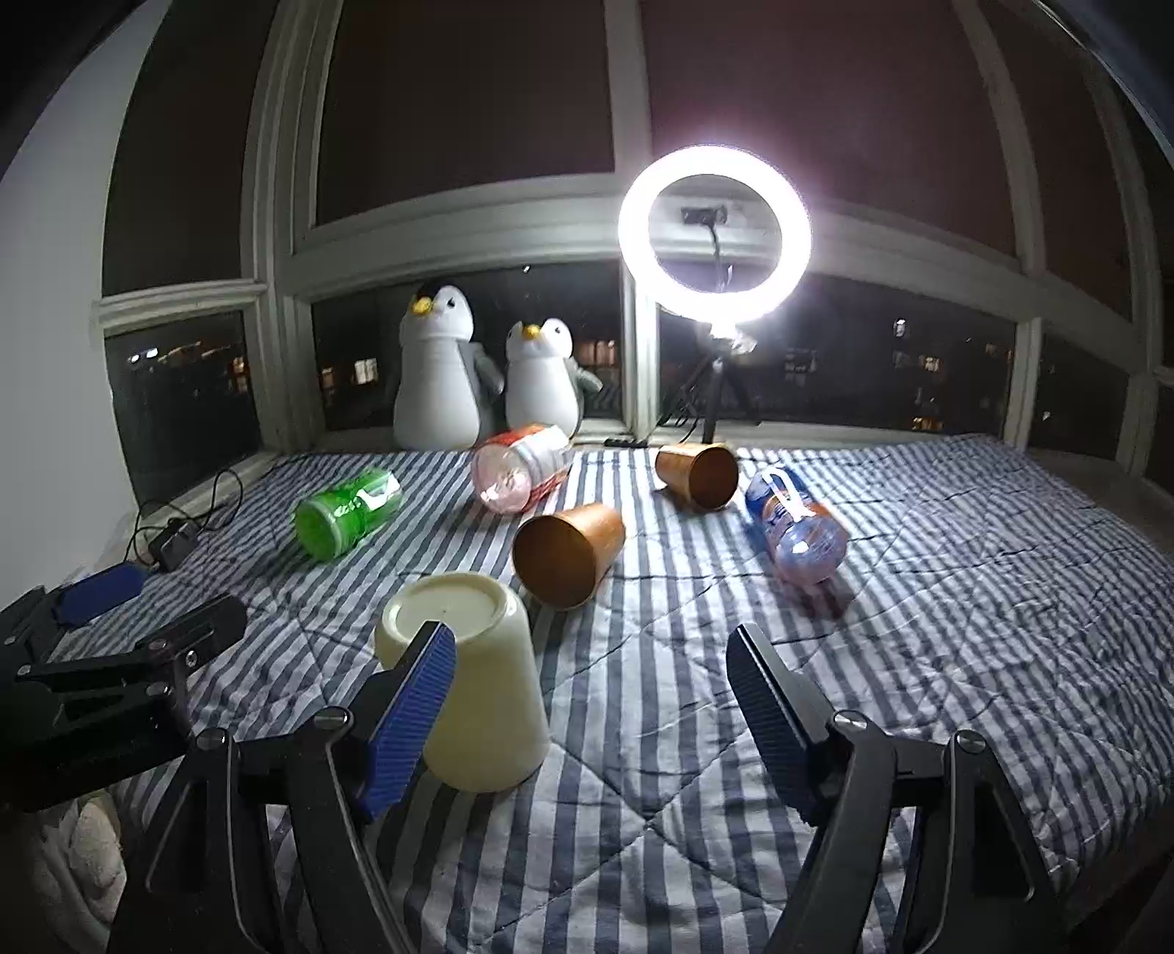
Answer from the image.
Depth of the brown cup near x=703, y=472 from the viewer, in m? 0.491 metres
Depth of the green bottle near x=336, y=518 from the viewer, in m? 0.396 metres
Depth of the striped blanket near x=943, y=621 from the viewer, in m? 0.278 metres
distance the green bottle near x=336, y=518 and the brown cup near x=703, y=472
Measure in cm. 39.0 centimetres
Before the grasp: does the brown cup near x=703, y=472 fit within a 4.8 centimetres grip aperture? No
